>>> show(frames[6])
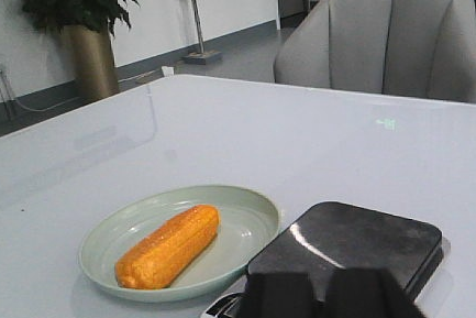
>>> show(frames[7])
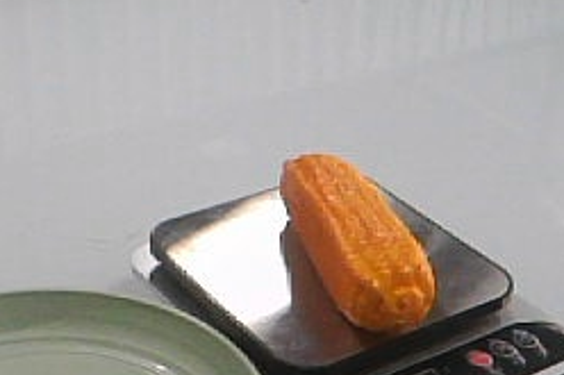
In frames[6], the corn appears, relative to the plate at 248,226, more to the left.
